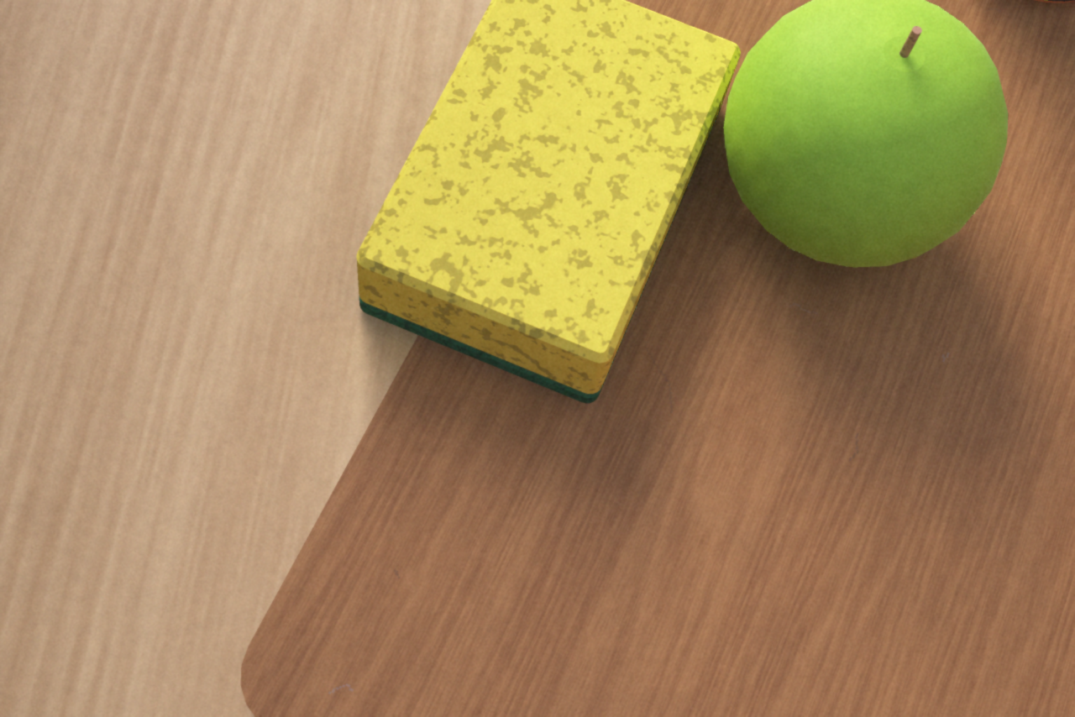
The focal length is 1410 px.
<question>What's the z-distance of the sponge @ (546,186) from the camera, in metres? Tell me briefly.</question>
<answer>Estimated at 0.387 m.</answer>
<question>Would you say the surface at (883,167) sits under 0.2 m away from the camera?</question>
<answer>No.</answer>
<question>Estimate how far from the lens the surface at (112,371) is. (in metres) Tell me briefly.</question>
<answer>Depth: 0.388 m.</answer>
<question>So how far away from us is the surface at (612,7) in this picture, in metres? Tell me briefly.</question>
<answer>About 0.414 m.</answer>
<question>What is the distance between the camera and the surface at (598,79), in metres? Tell me briefly.</question>
<answer>Somewhere near 0.403 m.</answer>
<question>Let me know whether the surface at (527,370) is farther from the camera than 0.5 m.</question>
<answer>No.</answer>
<question>So which is further, the surface at (502,259) or the surface at (770,0)? Tell me briefly.</question>
<answer>The surface at (770,0).</answer>
<question>How far is the surface at (527,370) from the sponge @ (546,186), in metres? Tell me briefly.</question>
<answer>Roughly 0.051 m.</answer>
